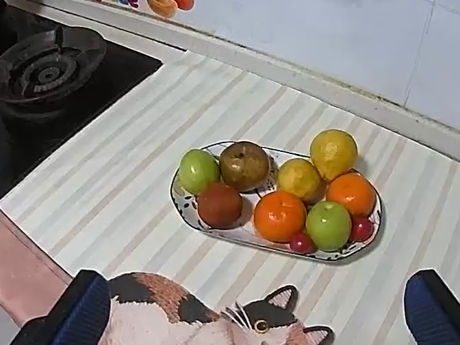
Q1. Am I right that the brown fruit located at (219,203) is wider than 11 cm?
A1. no

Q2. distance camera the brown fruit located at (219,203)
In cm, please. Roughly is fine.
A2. about 50 cm

